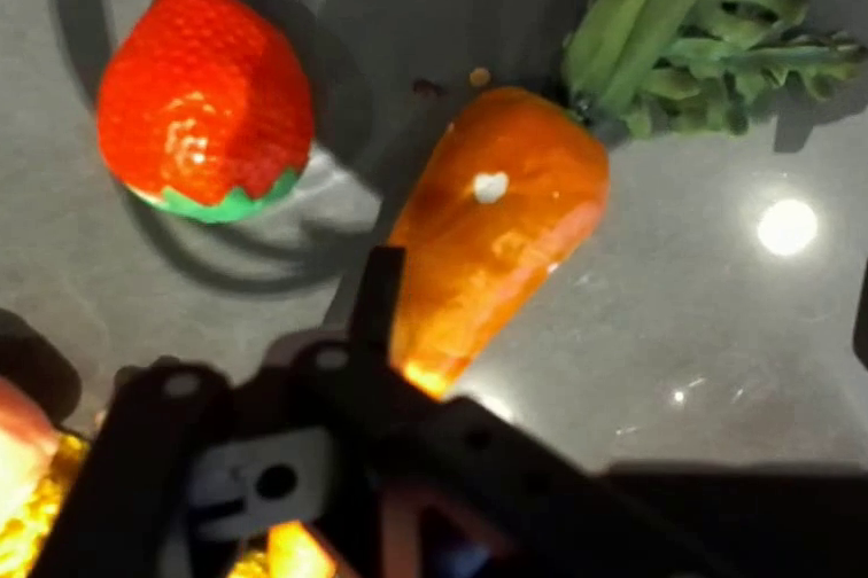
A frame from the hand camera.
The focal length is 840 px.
I want to know how far the red strawberry is from the camera. [cm] A rough figure will do.
17 centimeters.

To pick up the red strawberry, how wide is it across, in cm? A rough figure will do.
4 centimeters.

camera to the orange toy carrot distance pls
[cm] A rough figure will do.
18 centimeters.

